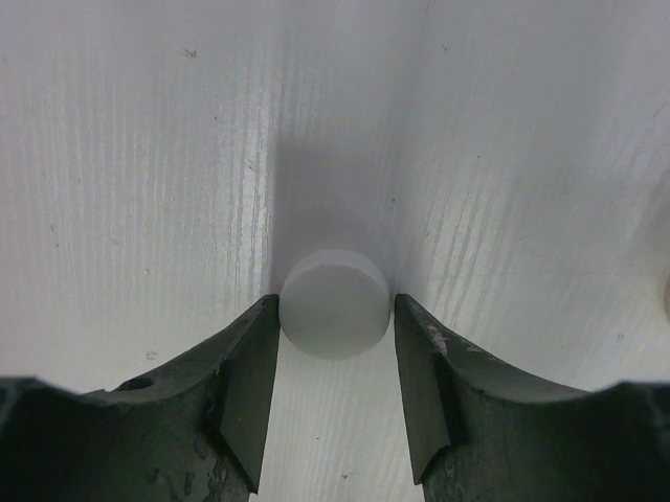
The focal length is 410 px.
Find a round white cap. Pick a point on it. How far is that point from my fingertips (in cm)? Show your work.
Where the fingertips would meet: at (334, 303), depth ≈ 14.9 cm
Round white cap: at (333, 300), depth ≈ 13.7 cm
Ahead = object depth - fingertip depth = 13.7 - 14.9 = -1.2 cm
Right of the fingertips ≈ 0.0 cm
Down from the fingertips ≈ -0.2 cm
Total distance = sqrt(ahead^2 + right^2 + down^2) = sqrt((-1.2)^2 + 0.0^2 + (-0.2)^2) = 1.2 cm
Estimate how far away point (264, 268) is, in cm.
14.7
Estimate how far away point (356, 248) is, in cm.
14.3
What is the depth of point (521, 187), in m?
0.133
